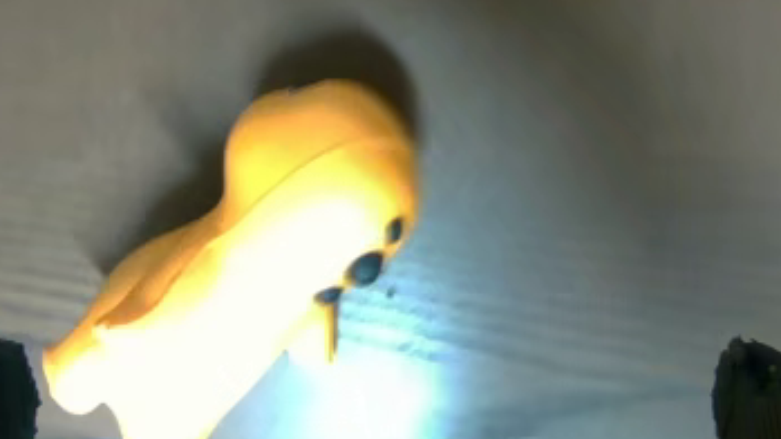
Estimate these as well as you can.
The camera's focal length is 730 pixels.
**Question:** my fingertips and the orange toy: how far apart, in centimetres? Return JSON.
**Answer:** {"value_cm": 12.8}

